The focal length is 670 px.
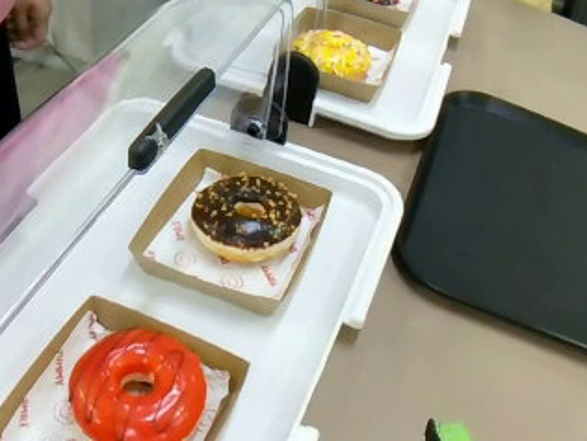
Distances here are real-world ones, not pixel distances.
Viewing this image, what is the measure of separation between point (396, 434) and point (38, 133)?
1.063 feet

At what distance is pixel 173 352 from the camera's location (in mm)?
449

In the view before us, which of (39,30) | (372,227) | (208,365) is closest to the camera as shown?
(208,365)

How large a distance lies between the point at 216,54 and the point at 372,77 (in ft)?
1.260

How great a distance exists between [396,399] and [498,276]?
17.6cm

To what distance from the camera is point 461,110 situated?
79.3cm

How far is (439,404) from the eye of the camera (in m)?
0.499

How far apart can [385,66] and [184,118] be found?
500mm

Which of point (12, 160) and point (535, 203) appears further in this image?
point (535, 203)

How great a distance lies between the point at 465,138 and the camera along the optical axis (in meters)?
0.754

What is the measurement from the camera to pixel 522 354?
54.5 cm

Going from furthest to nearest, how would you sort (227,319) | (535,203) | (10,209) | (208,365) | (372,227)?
(535,203) → (372,227) → (227,319) → (208,365) → (10,209)

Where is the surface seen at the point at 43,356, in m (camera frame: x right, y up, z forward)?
(-0.172, -0.095, 0.439)

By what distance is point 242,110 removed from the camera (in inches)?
26.11

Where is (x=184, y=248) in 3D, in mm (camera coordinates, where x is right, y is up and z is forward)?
(-90, -23, 555)

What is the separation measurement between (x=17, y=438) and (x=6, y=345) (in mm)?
84

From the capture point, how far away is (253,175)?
2.014ft

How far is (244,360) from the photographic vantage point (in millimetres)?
457

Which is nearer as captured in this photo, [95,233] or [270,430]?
[270,430]

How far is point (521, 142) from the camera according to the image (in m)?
0.767

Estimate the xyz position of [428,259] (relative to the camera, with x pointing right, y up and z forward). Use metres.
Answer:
(0.123, -0.035, 0.606)

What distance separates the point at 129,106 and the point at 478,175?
0.435 m
